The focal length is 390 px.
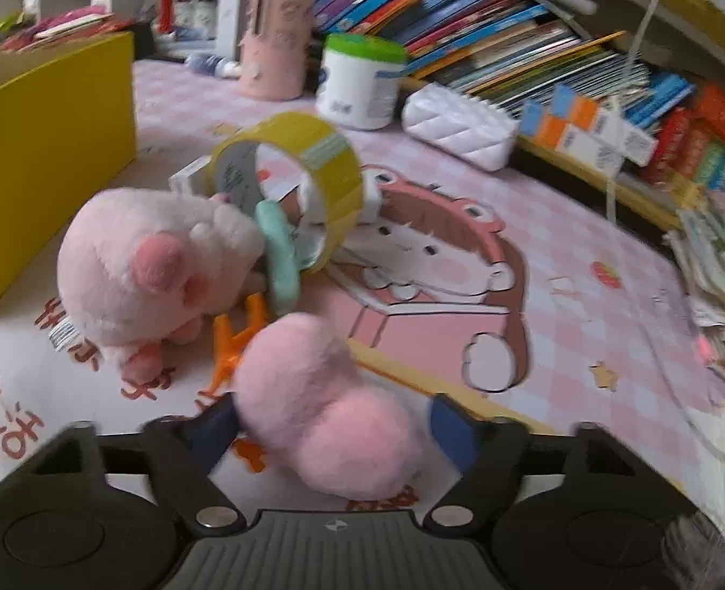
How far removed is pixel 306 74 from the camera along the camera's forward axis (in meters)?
0.467

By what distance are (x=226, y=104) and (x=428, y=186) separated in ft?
0.846

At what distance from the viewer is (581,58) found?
0.395m

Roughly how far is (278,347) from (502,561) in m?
0.089

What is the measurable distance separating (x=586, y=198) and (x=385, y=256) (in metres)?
0.336

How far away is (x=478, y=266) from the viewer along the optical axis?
0.934ft

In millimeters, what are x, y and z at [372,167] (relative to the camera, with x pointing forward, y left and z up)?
(359, -11, 118)

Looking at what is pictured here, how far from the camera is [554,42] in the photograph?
0.400 metres

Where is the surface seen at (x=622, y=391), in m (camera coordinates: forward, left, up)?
(0.230, -0.182, -0.064)

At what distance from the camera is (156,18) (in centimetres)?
64.3

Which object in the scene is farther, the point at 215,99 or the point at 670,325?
the point at 215,99

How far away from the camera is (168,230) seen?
0.132m

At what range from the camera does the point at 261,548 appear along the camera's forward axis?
0.155 ft

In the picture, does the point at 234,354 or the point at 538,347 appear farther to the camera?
the point at 538,347

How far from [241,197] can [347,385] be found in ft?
0.505

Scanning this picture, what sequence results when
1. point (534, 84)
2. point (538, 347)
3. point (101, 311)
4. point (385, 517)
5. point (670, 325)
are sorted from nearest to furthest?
point (385, 517)
point (101, 311)
point (538, 347)
point (670, 325)
point (534, 84)

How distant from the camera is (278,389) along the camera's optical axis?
115 millimetres

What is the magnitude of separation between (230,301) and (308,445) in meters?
0.095

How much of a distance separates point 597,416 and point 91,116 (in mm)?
395

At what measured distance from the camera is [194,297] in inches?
6.08

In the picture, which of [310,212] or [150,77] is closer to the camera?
[310,212]

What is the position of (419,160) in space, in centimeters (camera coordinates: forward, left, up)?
(39.4, -6.0, 13.8)

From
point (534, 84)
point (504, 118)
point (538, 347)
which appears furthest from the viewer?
point (534, 84)
